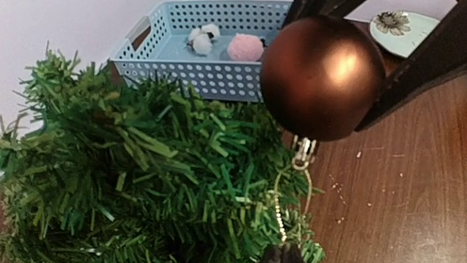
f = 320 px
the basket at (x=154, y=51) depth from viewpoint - 59cm.
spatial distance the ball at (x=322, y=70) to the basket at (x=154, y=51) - 56cm.
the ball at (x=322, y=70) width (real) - 4cm.
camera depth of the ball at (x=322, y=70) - 10cm.
